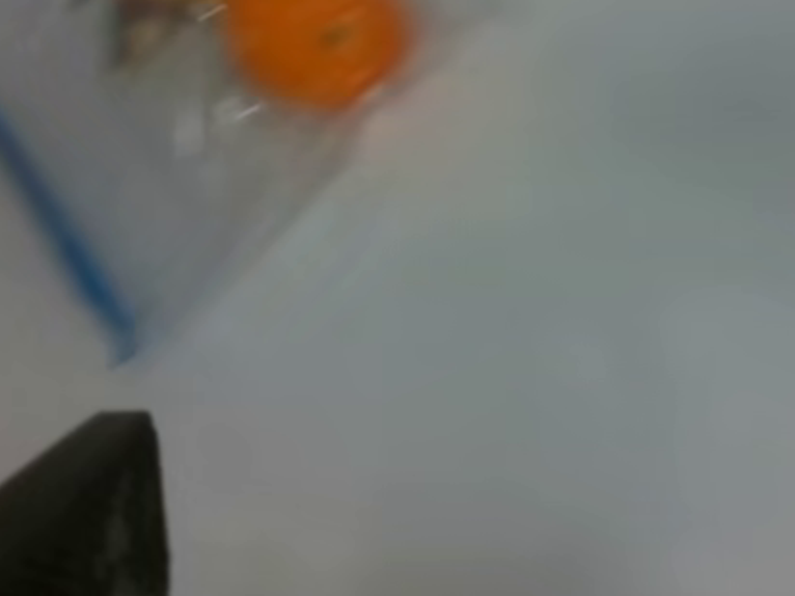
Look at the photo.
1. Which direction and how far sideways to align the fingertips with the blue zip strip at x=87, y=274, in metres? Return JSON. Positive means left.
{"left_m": 0.175}
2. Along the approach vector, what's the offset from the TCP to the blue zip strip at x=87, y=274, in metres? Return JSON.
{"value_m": 0.368}
